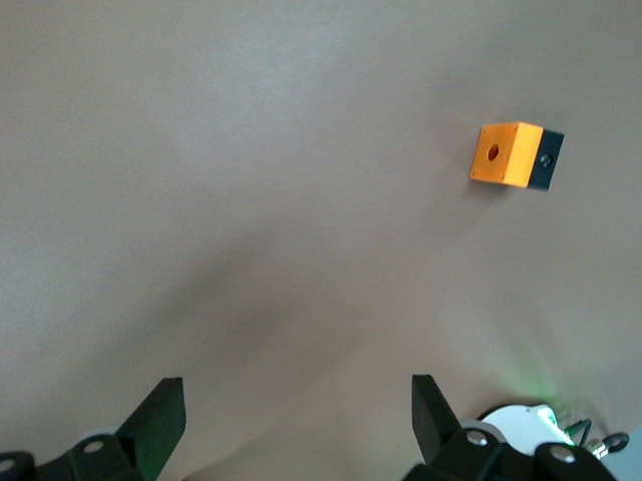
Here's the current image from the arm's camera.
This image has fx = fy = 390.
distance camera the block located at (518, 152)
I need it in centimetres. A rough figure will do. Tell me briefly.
From the viewpoint of this photo, the block located at (518, 152) is 45 cm away.
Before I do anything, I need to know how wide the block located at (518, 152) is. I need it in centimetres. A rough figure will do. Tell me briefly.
From the image, the width of the block located at (518, 152) is estimated at 9 cm.
